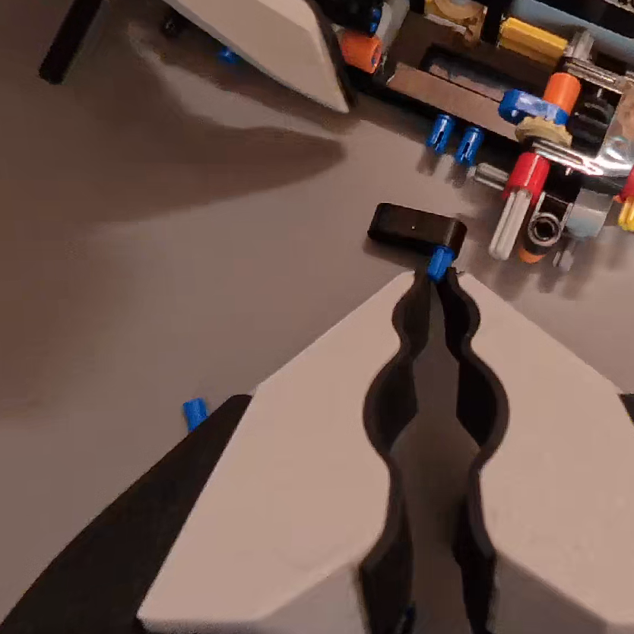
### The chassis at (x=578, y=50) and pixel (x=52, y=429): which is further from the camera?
pixel (x=52, y=429)

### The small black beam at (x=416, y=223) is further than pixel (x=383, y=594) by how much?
7.8 cm

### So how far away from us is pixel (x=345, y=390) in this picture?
9.6 cm

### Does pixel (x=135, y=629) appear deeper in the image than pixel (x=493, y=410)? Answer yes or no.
no

